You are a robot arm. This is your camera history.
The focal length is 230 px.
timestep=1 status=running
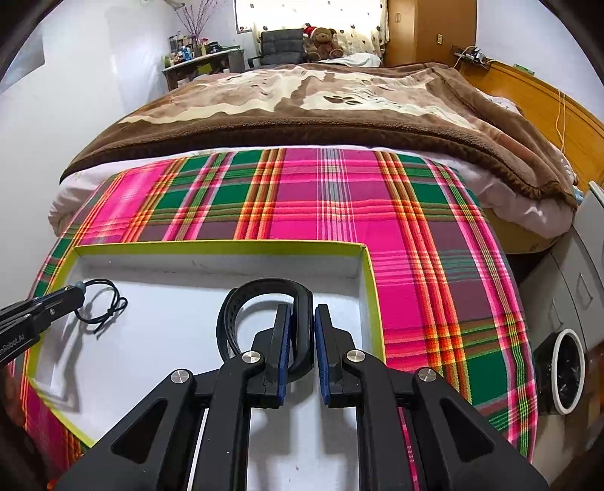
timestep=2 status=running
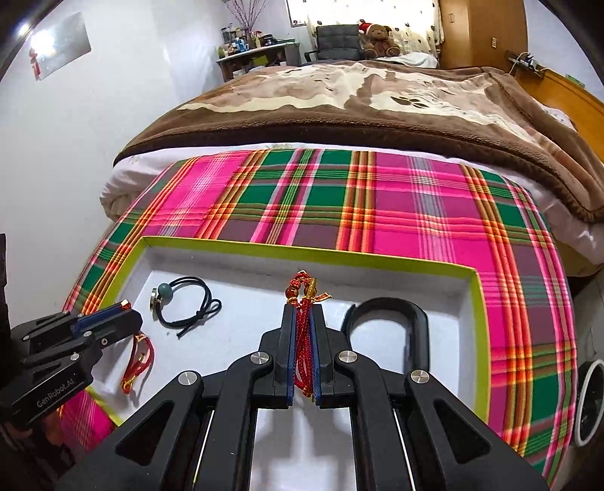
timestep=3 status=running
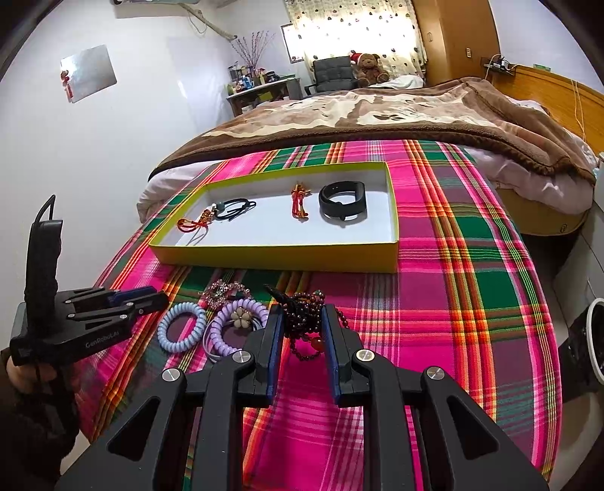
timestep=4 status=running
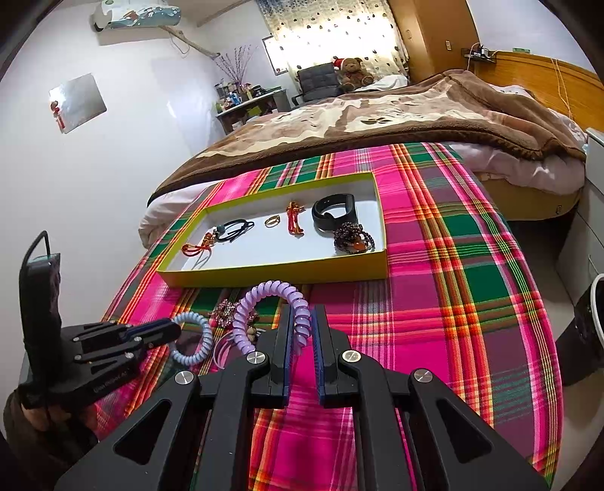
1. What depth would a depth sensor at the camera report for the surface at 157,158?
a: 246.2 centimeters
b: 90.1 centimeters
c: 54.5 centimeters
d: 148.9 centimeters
d
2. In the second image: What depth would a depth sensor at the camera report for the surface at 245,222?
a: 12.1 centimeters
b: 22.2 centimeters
b
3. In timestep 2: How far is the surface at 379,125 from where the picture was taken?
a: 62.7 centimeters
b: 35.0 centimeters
b
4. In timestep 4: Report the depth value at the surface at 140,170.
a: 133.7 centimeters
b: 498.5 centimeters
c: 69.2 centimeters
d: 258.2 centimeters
a
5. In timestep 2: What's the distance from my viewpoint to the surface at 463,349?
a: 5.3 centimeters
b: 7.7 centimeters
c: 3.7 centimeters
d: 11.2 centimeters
d
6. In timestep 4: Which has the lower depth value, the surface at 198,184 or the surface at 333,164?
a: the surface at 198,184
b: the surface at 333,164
b
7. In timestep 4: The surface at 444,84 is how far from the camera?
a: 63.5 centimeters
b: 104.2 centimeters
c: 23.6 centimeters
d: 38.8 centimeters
b
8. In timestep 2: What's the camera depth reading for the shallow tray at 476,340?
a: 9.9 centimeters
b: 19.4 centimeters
a
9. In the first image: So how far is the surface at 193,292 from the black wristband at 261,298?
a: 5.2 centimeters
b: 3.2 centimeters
a
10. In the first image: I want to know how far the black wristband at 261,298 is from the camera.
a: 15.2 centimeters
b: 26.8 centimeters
a
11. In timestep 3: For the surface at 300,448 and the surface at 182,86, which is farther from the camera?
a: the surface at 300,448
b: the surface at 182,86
b
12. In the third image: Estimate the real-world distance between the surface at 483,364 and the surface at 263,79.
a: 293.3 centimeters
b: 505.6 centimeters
a
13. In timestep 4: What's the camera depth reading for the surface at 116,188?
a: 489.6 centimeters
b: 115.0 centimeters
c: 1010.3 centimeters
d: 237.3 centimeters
b
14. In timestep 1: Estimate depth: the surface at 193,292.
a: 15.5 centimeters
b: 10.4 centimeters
a
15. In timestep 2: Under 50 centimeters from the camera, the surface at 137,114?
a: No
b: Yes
a
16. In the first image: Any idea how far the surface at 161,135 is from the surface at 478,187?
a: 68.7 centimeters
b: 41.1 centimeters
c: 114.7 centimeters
a
